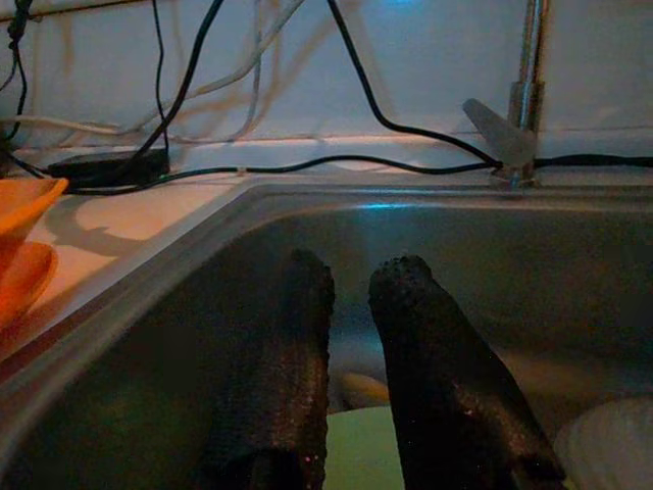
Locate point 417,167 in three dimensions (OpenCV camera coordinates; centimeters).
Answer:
(9.3, -7.2, 41.8)

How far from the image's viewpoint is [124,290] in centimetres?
25.1

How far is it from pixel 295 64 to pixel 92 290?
293 mm

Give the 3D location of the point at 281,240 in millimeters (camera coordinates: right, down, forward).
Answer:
(-41, 1, 360)

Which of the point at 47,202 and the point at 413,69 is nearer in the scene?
the point at 47,202

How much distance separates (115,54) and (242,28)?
0.169 metres

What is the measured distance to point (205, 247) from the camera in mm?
308

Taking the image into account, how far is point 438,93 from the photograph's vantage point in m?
0.394

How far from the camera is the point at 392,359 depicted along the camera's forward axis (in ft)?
0.257

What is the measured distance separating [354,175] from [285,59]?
13.8 centimetres

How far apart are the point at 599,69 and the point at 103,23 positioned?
0.512 m

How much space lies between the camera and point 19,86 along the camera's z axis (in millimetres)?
532

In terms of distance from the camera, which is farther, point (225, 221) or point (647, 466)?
point (225, 221)

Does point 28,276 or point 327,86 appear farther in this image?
point 327,86

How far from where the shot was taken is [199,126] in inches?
19.18

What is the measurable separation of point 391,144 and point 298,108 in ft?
0.358

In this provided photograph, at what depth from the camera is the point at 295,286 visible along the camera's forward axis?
85 millimetres

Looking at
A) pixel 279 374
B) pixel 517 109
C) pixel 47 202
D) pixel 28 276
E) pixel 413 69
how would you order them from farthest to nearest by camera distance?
pixel 413 69 > pixel 517 109 > pixel 28 276 > pixel 47 202 > pixel 279 374

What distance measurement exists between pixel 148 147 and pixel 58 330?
278mm

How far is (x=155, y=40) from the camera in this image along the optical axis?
44.3cm

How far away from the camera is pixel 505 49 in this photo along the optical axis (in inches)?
14.20

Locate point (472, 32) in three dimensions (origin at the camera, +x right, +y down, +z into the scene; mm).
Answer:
(130, -185, 363)

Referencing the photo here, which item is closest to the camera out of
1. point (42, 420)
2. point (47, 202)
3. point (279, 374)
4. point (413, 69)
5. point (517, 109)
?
point (279, 374)
